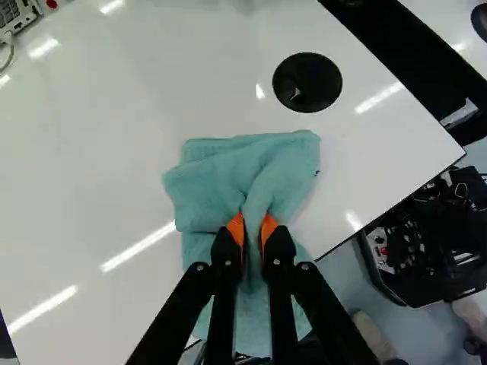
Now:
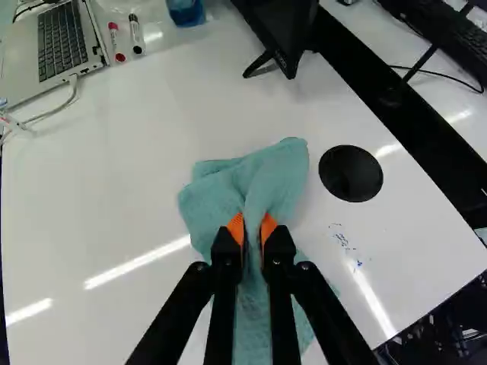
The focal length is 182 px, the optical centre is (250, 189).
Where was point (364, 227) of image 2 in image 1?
[325, 138]
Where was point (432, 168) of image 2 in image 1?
[401, 70]
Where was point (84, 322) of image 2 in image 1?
[57, 265]
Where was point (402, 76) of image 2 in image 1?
out of view
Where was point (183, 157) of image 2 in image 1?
[128, 94]
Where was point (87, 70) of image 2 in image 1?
[20, 24]
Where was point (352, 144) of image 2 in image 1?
[313, 52]
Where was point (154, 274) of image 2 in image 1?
[114, 213]
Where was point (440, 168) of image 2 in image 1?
[410, 69]
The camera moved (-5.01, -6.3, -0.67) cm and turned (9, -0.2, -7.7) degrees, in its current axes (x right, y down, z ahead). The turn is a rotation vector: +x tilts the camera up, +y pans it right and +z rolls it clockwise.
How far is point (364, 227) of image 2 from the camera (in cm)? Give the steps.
In image 1: (325, 138)
Lens distortion: small
With the camera's turn undone = (325, 138) rotated by (-9, 0.2, 7.7) degrees = (328, 178)
Disparity in y = 178 - 227 = -49 px
Pixels from centre = 178 - 189 = -11 px
Depth = (focal length * move down - pixels from centre * move ahead) / disparity = (182 * (-6.3) - (-11) * (-0.67)) / (-49) = (-1146.6 - 7.37) / (-49) = -1153.97 / (-49) = 23.6 cm
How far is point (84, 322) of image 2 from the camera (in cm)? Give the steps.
In image 1: (57, 265)
Lens distortion: too large to triangulate
Estimated depth: about 20.4 cm
